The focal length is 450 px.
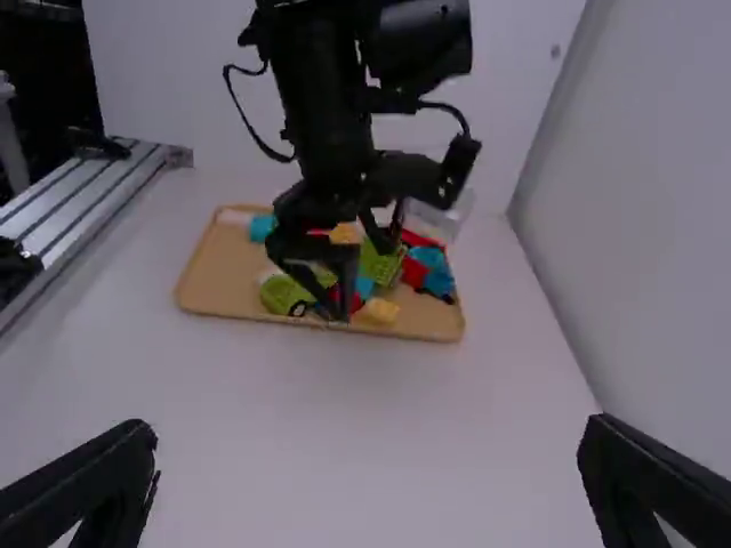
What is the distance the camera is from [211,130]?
81.2 cm

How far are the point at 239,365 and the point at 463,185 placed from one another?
0.323 meters

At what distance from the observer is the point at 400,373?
525 mm

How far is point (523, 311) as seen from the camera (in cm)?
66.2

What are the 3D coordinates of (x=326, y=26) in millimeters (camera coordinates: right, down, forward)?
(-24, -151, 265)

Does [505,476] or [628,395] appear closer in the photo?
[505,476]

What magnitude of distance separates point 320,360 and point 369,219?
19.6cm

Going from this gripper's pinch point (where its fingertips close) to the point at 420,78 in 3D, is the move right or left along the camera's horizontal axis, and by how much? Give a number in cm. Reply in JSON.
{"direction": "right", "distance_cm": 3.3}

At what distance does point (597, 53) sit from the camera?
668mm

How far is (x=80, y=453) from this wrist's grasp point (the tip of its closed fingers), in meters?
0.053

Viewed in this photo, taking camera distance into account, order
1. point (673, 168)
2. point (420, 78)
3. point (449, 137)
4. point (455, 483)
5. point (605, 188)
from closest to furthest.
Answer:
point (420, 78)
point (455, 483)
point (673, 168)
point (605, 188)
point (449, 137)

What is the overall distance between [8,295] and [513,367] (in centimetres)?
57.8

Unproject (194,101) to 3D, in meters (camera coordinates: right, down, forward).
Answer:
(-0.302, -0.312, 0.779)

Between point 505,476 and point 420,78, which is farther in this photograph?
point 505,476

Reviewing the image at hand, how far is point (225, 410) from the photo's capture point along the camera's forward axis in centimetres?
44.8

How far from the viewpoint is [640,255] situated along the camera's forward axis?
20.97 inches

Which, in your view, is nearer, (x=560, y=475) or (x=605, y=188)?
(x=560, y=475)

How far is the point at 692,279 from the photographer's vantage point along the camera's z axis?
45.4cm

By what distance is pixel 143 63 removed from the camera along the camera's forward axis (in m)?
0.741

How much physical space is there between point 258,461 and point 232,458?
0.024 m

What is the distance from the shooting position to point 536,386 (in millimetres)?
546

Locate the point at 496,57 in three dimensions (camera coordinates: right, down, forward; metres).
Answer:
(0.213, -0.366, 0.733)

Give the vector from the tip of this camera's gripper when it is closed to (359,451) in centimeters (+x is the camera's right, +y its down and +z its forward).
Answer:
(-0.8, 13.3, 34.2)

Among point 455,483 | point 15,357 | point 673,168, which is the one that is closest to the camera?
point 455,483

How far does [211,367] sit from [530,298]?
0.473 metres

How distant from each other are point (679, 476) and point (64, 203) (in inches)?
29.74

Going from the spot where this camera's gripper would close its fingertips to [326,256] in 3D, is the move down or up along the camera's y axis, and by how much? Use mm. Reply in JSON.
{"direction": "up", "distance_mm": 51}
